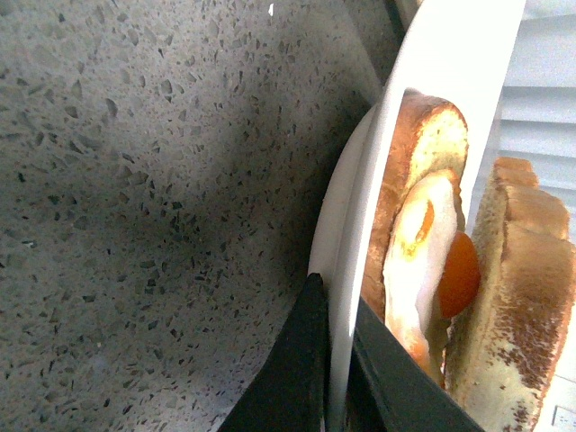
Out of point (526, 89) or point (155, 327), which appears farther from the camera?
point (526, 89)

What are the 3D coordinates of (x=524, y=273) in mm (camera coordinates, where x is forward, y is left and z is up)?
(109, -72, -16)

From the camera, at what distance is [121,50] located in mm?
65

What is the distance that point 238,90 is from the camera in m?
0.091

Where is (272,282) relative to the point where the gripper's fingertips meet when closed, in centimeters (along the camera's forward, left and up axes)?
(1.9, 1.5, -0.2)

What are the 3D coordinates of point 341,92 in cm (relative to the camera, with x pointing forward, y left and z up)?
(13.0, -1.9, 4.7)

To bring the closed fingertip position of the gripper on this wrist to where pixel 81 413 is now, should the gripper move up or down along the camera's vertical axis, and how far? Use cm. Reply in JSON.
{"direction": "down", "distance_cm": 2.2}

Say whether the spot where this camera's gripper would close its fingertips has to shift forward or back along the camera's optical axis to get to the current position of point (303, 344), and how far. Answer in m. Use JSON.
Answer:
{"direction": "back", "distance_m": 0.031}

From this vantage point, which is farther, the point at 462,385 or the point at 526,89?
the point at 526,89

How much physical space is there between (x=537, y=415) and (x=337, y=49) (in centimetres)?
13.0

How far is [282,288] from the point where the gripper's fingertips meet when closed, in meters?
0.027

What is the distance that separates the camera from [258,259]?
112 millimetres

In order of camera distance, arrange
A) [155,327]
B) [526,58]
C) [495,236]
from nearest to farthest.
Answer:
[155,327] < [495,236] < [526,58]

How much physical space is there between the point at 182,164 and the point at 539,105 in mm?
656

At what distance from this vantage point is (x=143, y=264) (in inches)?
3.13

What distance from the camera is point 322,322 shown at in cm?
7.7

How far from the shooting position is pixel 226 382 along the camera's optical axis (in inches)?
4.48

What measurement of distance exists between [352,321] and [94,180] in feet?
0.184

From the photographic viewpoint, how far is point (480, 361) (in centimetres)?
11.0

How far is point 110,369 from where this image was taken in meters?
0.078

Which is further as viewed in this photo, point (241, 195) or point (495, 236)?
point (495, 236)

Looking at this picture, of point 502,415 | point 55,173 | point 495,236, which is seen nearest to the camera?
point 55,173

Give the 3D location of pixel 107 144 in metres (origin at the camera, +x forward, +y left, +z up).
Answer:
(0.067, 0.034, 0.014)

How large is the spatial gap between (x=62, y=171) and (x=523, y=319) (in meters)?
0.123

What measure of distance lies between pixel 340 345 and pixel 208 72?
6.6cm

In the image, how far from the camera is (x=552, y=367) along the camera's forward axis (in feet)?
0.335

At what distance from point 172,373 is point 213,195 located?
0.048m
